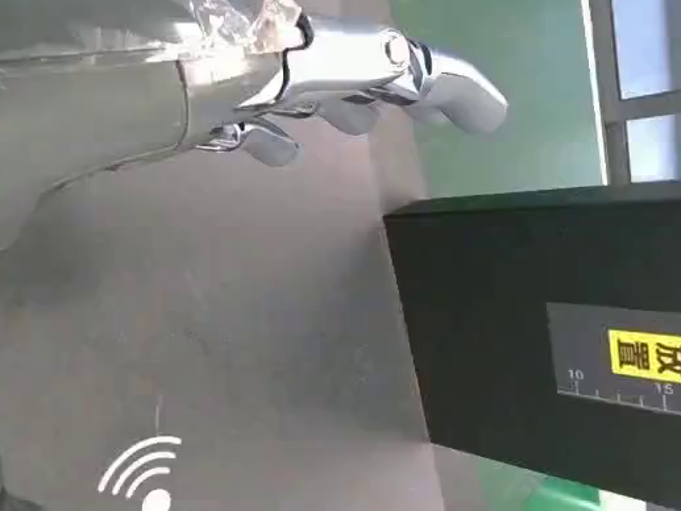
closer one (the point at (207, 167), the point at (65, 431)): point at (65, 431)
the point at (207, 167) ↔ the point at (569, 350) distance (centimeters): 17.1
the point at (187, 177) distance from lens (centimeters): 21.9
